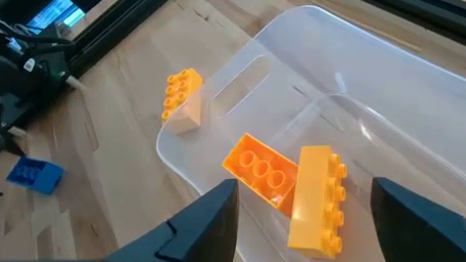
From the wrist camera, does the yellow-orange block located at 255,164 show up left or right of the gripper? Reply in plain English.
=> In the photo, the yellow-orange block located at 255,164 is found to the left of the gripper.
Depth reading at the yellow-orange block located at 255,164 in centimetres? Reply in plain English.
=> From where the picture was taken, the yellow-orange block located at 255,164 is about 24.2 centimetres away.
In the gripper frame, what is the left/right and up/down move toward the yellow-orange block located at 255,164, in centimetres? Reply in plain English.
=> The alignment correction needed for the yellow-orange block located at 255,164 in the tool frame is 2.5 centimetres to the left and 4.9 centimetres down.
